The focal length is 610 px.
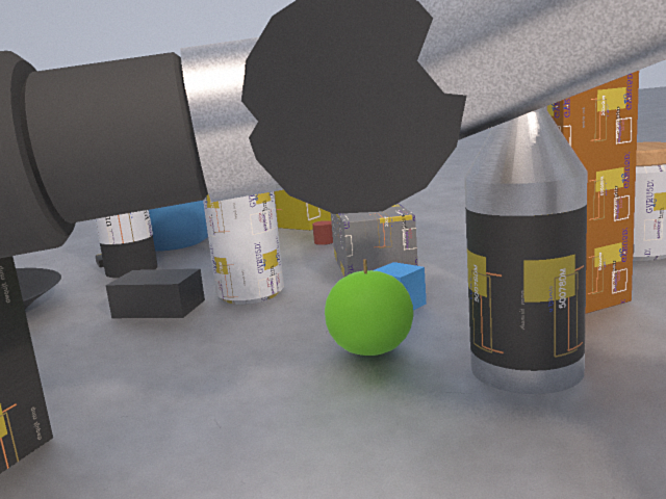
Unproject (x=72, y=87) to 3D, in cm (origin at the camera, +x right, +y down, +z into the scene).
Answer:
(-9.4, -5.8, 22.1)

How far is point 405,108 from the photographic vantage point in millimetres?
218

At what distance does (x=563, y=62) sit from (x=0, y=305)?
29.7 cm

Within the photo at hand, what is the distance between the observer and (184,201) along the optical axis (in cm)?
24.7

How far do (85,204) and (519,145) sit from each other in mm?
228

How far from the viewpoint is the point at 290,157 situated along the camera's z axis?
0.23 meters

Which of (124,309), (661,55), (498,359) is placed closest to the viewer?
(661,55)

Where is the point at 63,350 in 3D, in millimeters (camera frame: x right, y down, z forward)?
(-218, 82, 496)

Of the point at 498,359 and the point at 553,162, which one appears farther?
the point at 498,359

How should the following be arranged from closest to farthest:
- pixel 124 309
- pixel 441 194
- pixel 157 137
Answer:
1. pixel 157 137
2. pixel 124 309
3. pixel 441 194

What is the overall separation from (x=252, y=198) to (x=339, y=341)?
0.592 feet

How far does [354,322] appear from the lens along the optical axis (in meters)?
0.41

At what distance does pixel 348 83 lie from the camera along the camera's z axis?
218 mm

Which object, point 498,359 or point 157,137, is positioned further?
point 498,359

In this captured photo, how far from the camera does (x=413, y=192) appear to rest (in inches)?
8.86

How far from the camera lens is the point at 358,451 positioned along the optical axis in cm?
32.0

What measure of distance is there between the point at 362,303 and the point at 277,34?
224mm

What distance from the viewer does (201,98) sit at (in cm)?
22.3

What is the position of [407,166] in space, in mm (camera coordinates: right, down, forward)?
(27, -30, 223)

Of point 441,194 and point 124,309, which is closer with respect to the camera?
point 124,309

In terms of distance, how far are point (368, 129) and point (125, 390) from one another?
28.4 centimetres

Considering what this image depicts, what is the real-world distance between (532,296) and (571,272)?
2.6 centimetres

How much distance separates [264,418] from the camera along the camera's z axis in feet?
1.19
